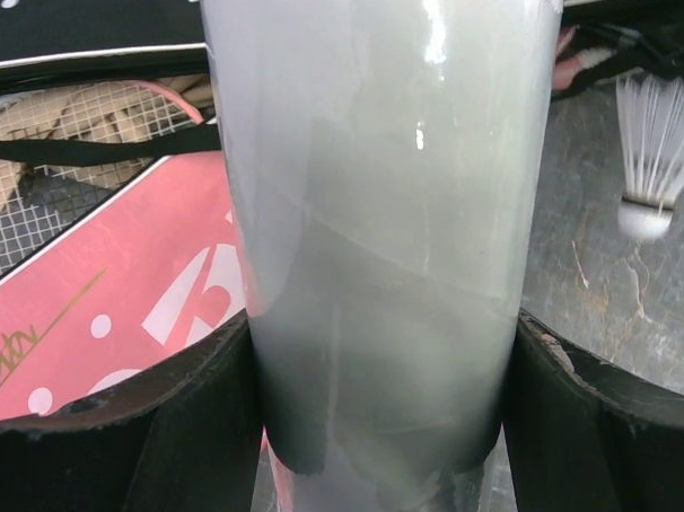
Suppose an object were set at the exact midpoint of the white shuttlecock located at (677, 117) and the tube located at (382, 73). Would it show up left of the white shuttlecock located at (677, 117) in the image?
Yes
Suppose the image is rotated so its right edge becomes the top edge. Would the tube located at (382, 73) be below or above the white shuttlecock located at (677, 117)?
Below
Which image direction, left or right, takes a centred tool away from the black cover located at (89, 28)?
Right
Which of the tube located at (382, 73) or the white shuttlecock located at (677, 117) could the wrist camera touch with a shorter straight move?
The tube
